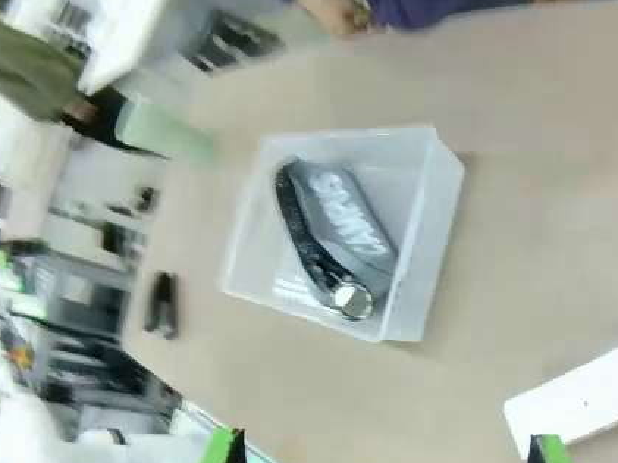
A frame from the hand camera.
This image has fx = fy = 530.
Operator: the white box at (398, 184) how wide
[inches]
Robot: 8.3
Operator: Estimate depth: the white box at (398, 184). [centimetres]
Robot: 60.3
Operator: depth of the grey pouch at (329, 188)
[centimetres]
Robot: 65.4
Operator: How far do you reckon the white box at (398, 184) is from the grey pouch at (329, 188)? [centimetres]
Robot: 9.6
